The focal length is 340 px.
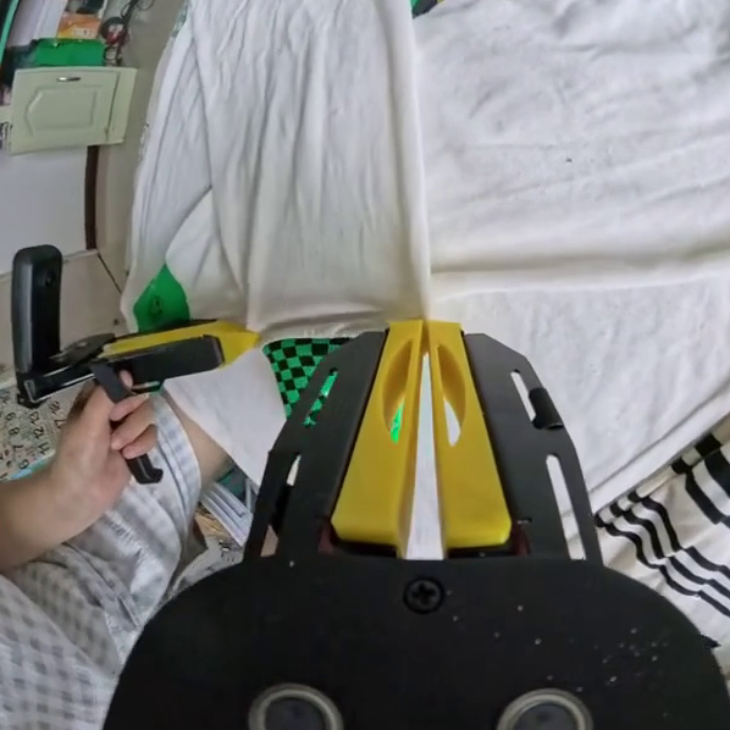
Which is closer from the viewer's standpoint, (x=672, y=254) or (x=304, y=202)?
(x=672, y=254)

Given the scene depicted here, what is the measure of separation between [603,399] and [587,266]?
0.244 ft

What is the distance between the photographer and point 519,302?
0.163m

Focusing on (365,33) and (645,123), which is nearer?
(645,123)

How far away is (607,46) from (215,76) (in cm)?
29.8

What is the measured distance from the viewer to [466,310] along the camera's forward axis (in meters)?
0.180

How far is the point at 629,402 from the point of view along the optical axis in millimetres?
148

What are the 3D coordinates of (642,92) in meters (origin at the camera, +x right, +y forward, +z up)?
(0.114, 0.083, 0.117)

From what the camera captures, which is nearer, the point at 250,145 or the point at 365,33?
the point at 365,33

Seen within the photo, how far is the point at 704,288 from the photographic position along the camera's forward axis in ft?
0.343

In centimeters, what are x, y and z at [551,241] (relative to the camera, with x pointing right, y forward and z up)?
(8.7, 13.8, 5.8)

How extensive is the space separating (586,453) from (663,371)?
0.068m

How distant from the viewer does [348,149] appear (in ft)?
0.582

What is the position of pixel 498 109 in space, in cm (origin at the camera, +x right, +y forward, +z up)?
(5.9, 12.5, 12.1)

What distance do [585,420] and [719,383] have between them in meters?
0.081

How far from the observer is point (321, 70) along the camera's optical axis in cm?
16.6

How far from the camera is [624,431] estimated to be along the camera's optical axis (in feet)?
0.512

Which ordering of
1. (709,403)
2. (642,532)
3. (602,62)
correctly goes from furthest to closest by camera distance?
(642,532) → (709,403) → (602,62)

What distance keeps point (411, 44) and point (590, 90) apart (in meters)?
0.096

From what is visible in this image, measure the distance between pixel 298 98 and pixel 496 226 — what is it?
15.8 centimetres

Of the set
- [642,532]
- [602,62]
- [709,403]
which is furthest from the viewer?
[642,532]

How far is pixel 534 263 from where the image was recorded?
0.148 m

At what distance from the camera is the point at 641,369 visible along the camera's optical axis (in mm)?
138
